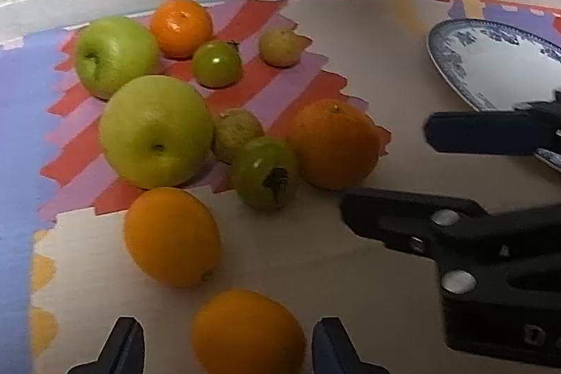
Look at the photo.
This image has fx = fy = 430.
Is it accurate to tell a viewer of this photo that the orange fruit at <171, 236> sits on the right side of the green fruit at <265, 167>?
No
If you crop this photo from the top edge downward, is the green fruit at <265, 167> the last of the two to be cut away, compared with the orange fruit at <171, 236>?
No
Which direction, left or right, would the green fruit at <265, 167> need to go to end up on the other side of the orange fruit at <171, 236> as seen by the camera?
Left
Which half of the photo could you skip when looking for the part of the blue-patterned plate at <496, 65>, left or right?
Left
